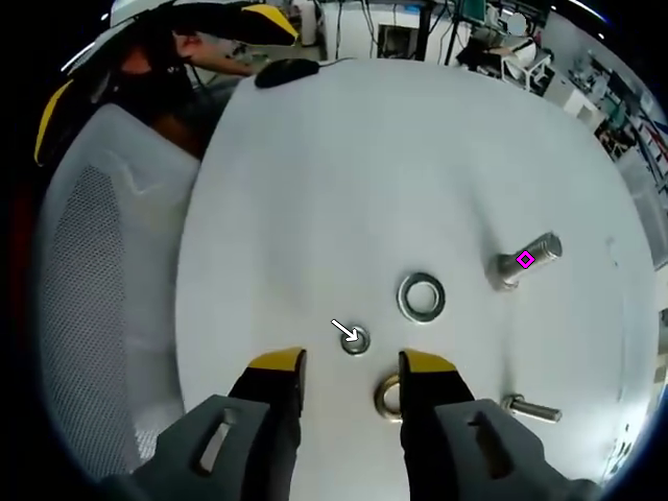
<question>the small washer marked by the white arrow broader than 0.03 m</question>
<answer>no</answer>
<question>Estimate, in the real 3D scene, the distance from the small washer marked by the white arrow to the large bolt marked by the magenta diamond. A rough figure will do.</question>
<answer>0.13 m</answer>
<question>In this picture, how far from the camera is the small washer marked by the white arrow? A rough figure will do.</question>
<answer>0.14 m</answer>
